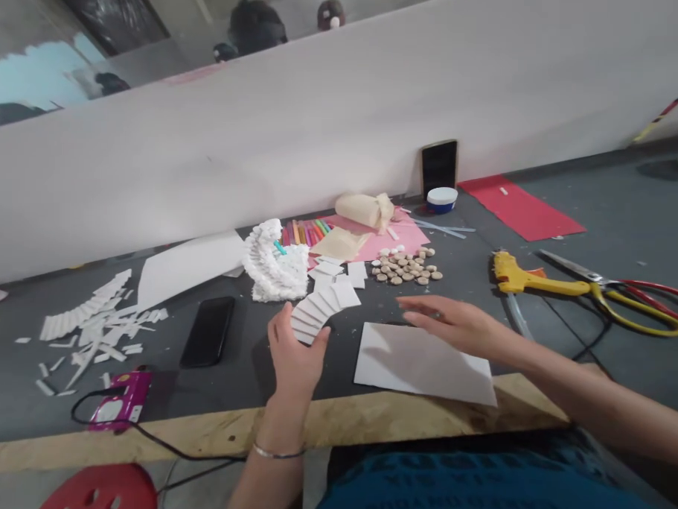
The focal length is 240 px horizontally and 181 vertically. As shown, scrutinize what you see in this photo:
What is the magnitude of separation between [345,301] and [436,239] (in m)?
0.29

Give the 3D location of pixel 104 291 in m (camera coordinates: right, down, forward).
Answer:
(-0.604, 0.127, 0.575)

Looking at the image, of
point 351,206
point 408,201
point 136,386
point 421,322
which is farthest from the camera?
point 408,201

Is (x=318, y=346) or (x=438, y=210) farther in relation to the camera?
(x=438, y=210)

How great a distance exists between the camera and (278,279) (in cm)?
47.2

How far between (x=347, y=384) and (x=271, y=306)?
0.23 m

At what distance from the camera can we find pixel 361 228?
1.923 ft

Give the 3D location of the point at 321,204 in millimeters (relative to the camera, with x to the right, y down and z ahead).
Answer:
(-48, -178, 651)

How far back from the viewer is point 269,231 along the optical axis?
1.478 ft

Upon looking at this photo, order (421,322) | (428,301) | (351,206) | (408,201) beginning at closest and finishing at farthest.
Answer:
(421,322) → (428,301) → (351,206) → (408,201)

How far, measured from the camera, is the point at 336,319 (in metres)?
0.43

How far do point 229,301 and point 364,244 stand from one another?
33.5 centimetres

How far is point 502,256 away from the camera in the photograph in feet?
1.47

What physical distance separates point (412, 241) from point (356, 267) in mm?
145

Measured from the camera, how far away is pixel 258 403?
0.34 meters

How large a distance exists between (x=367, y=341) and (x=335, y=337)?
0.182ft

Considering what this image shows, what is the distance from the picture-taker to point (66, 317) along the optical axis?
1.692 feet

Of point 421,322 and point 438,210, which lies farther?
point 438,210

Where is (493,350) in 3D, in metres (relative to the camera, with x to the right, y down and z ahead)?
(0.158, 0.130, 0.255)

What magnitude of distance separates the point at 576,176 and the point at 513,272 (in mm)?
395

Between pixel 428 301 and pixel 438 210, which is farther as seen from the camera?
pixel 438 210

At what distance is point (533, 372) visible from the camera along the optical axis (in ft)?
0.78

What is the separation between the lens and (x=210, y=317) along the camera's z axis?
1.521 ft
